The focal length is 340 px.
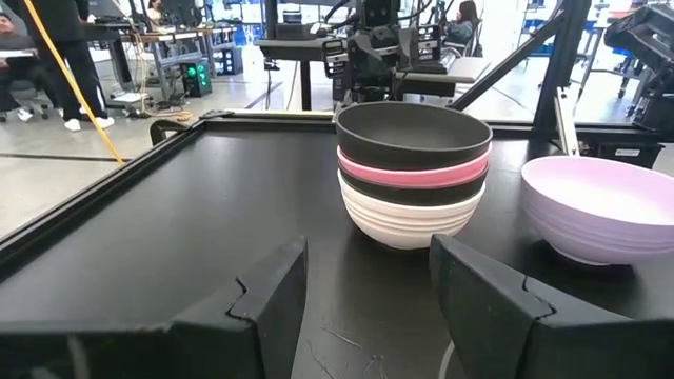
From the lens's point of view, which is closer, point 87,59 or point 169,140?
point 169,140

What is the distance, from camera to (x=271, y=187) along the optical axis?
50.0 cm

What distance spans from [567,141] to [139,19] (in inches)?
187.02

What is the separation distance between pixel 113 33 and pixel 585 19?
4.457 meters

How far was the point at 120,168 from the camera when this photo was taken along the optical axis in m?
0.519

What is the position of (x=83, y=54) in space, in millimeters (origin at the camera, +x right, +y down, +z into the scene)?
(-2497, -1353, 3285)

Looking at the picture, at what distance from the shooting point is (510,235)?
0.397m

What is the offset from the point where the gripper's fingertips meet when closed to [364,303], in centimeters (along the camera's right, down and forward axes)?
(1.2, 8.0, 19.3)

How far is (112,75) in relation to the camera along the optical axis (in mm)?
4458

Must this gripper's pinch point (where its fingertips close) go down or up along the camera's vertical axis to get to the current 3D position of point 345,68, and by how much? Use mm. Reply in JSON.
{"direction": "up", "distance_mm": 215}

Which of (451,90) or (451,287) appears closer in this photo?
(451,287)

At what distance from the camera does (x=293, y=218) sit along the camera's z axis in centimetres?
42.6

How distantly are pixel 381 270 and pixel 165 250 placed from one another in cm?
23.2

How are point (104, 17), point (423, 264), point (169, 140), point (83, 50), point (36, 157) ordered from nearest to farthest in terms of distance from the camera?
point (423, 264) < point (169, 140) < point (36, 157) < point (83, 50) < point (104, 17)

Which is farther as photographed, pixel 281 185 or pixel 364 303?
pixel 281 185

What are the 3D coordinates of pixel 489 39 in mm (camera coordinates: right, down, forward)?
(1972, -2024, 4458)

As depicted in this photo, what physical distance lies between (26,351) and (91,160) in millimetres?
3544

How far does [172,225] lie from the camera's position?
1.340 feet

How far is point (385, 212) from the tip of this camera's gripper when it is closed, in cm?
19.5

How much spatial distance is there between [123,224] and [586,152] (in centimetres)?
85.9

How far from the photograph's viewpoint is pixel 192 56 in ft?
15.739

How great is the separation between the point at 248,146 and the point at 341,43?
25.8 centimetres

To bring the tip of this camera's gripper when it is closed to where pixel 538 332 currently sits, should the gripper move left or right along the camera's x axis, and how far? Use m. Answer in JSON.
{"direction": "right", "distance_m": 0.024}

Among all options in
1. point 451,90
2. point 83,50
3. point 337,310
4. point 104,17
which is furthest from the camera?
point 104,17

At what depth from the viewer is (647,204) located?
35.2 cm

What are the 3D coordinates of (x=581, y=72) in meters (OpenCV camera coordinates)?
(3.330, -1.661, 4.631)

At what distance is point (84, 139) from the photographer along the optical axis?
11.008 feet
